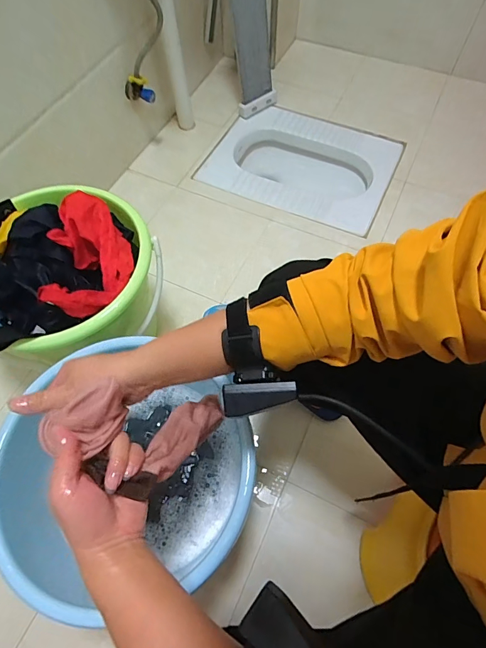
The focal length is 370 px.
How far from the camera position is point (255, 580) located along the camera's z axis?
0.637 m

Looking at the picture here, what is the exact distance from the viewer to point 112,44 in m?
0.871

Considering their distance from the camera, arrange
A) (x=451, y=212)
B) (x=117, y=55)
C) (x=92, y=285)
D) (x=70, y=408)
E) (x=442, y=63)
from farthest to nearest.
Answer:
(x=442, y=63) → (x=451, y=212) → (x=117, y=55) → (x=92, y=285) → (x=70, y=408)

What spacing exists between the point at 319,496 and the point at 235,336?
1.712 ft

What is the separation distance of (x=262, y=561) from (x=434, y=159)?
1.161m

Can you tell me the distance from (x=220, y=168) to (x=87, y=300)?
0.701m

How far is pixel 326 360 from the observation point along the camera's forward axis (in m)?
0.356

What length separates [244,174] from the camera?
109.0 cm

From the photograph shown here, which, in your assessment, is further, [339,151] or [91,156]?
[339,151]

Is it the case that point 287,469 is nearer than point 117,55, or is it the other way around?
point 287,469

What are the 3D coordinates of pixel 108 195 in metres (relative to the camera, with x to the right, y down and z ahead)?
(-0.242, -0.231, 0.673)

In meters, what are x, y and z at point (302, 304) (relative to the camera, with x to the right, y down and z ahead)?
(0.052, -0.017, 0.325)

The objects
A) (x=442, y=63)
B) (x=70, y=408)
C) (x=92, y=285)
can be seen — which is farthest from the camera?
(x=442, y=63)

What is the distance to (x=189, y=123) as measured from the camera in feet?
3.836

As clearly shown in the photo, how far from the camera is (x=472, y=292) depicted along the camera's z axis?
235 mm

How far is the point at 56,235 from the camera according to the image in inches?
24.99

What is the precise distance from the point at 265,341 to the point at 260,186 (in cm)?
84.4

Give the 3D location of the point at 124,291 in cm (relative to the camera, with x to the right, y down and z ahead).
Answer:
(-18.3, -5.1, 57.7)

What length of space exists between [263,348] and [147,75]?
3.251 feet

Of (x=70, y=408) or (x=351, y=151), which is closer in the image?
(x=70, y=408)

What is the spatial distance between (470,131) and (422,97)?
0.185 meters

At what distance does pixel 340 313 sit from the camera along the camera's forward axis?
31.4 centimetres

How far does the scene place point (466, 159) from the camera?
1125 millimetres
